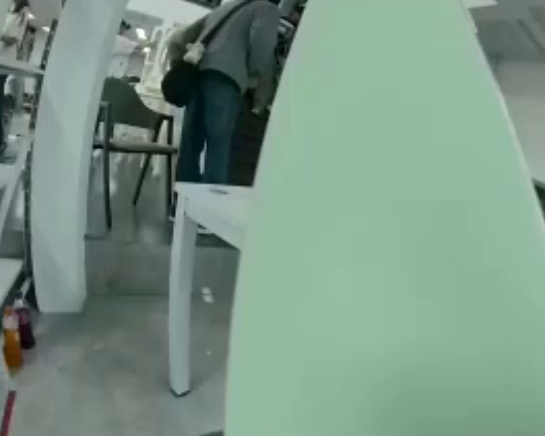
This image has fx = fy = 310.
Tell me how far into the scene point x=164, y=383 sits, measured from the camera.
Answer:
1.19 metres
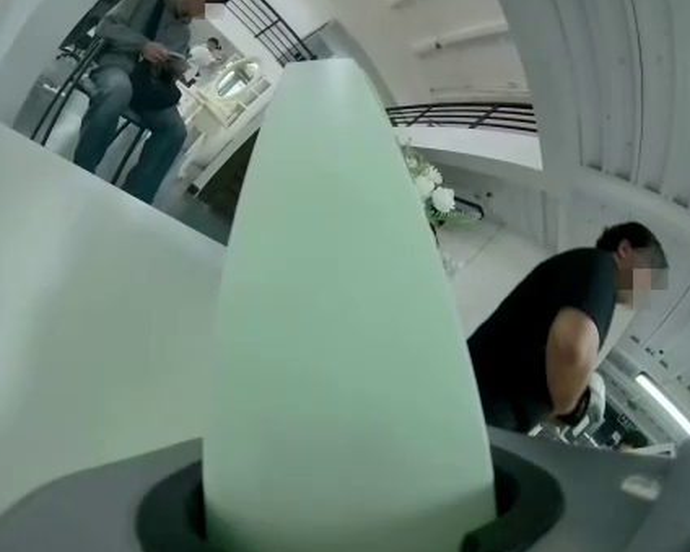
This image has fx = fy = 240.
Tell me how far into the scene point x=194, y=116 sits, measured from the camera.
Answer:
1.92 metres
